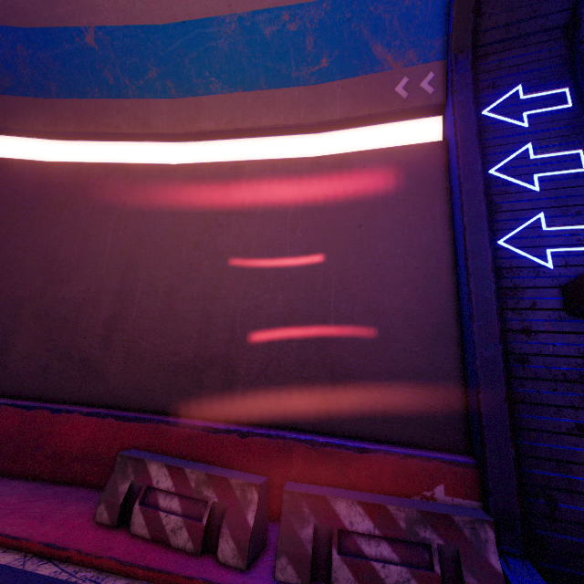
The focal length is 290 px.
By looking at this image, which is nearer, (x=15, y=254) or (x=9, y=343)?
(x=9, y=343)

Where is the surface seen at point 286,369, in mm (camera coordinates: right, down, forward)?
(-103, 1579, 5980)

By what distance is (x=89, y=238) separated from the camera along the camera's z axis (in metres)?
7.59

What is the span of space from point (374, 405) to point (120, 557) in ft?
13.8

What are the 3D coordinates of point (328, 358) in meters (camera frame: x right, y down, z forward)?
(0.72, 1.32, 5.85)

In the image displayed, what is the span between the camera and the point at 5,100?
8219 mm

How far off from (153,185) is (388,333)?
708 cm

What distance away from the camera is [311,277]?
254 inches

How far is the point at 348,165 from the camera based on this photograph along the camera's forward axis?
698cm

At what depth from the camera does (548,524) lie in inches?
152

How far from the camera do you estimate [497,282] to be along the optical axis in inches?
193

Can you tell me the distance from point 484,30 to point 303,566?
31.5 ft

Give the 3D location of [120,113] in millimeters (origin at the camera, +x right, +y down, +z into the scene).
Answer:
(-4720, -4921, 8055)

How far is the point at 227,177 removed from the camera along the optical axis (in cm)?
760

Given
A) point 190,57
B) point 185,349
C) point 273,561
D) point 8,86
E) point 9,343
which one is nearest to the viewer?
point 273,561

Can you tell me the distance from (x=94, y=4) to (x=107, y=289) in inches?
270

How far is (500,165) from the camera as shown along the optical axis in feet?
17.8

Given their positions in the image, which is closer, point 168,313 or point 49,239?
point 168,313

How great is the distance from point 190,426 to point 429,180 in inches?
276

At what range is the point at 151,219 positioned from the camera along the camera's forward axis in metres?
7.62

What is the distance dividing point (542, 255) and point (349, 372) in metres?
3.81

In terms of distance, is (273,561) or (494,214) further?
(494,214)

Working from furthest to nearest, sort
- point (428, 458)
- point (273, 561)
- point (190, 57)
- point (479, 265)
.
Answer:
1. point (190, 57)
2. point (479, 265)
3. point (428, 458)
4. point (273, 561)
